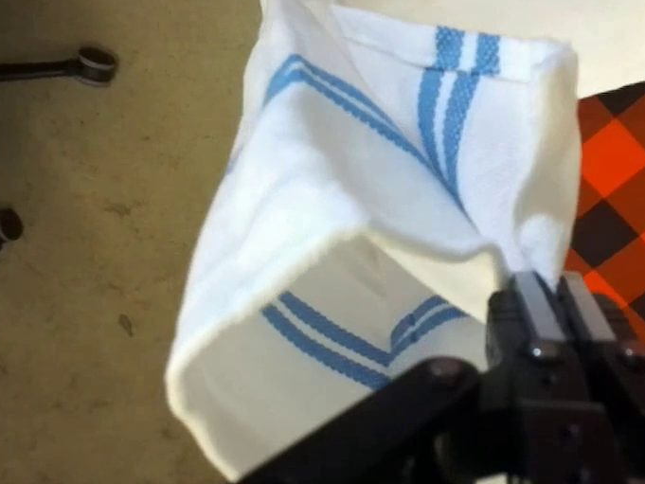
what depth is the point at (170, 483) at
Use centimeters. 172
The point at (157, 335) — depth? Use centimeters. 153
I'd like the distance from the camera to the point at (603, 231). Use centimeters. 47
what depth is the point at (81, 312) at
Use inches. 60
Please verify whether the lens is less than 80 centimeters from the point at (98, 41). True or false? False.
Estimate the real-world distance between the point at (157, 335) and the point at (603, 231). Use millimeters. 1210
